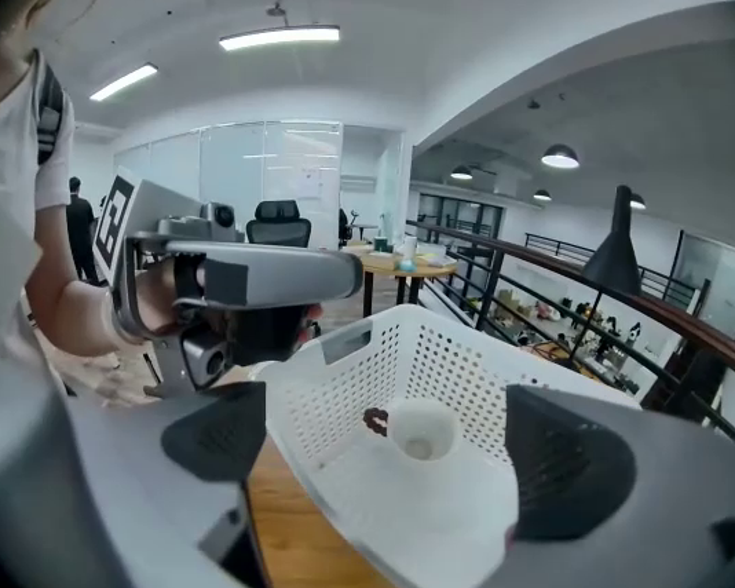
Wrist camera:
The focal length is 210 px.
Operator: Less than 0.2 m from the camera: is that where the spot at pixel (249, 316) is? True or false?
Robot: True
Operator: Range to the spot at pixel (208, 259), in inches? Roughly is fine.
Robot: Along the camera's viewing axis, the spot at pixel (208, 259) is 3 in out.
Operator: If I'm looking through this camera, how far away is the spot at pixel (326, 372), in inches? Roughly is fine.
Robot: Measured from the camera, the spot at pixel (326, 372) is 10 in away.
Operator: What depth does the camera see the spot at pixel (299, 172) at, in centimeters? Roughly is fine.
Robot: The spot at pixel (299, 172) appears at a camera distance of 266 cm.
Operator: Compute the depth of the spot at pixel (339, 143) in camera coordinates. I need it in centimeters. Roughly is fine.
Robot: The depth of the spot at pixel (339, 143) is 257 cm.
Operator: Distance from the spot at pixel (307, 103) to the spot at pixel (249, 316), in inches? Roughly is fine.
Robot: The real-world distance between the spot at pixel (249, 316) and the spot at pixel (307, 103) is approximately 136 in.
